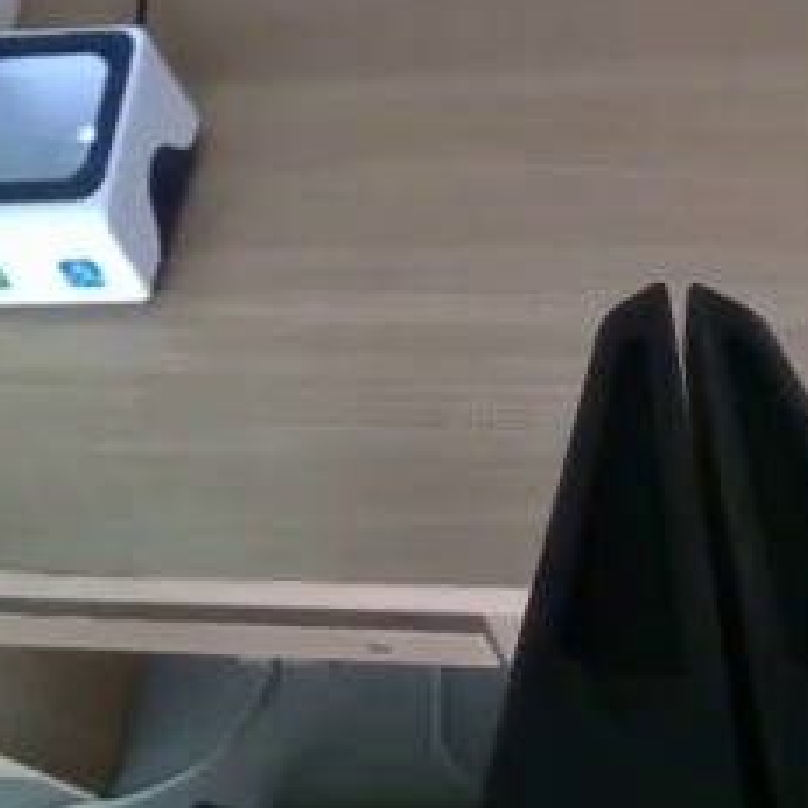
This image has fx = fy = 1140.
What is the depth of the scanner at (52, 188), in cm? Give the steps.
Actual size ~ 12.3 cm
Edges: (52, 29), (52, 306)
Size in the image = 306 - 29 = 277 px
Distance = focal length * actual size / size in the image = 1140 * 12.3 / 277 = 50.6 cm
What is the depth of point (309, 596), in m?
0.420
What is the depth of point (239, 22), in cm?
59.0
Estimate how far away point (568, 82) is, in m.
0.541
